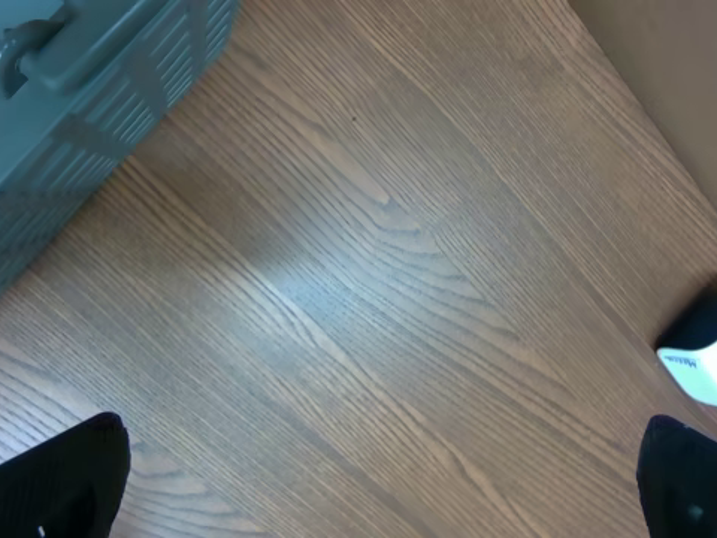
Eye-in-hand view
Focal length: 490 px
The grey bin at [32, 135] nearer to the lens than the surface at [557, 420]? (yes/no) Yes
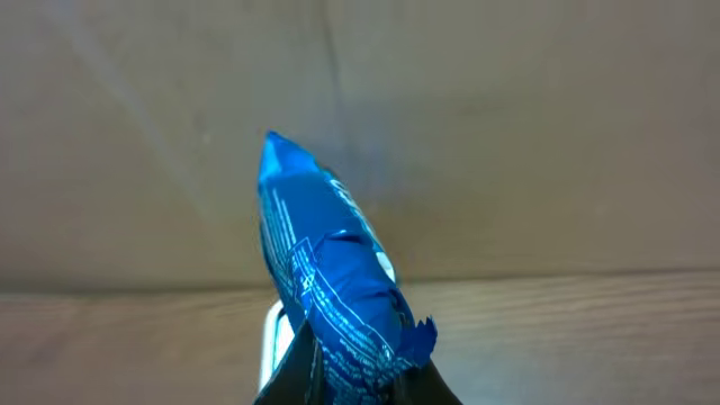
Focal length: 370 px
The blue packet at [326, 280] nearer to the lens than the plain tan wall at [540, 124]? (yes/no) Yes
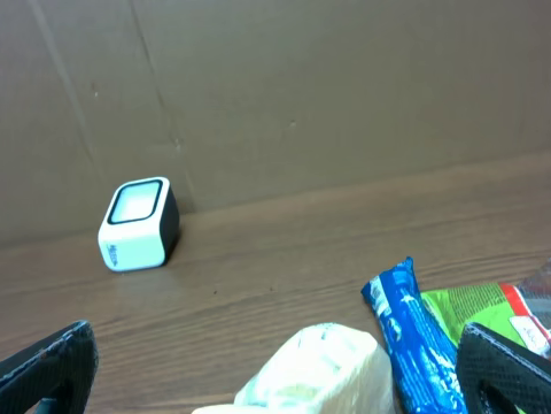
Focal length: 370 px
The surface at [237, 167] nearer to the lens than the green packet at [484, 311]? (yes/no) No
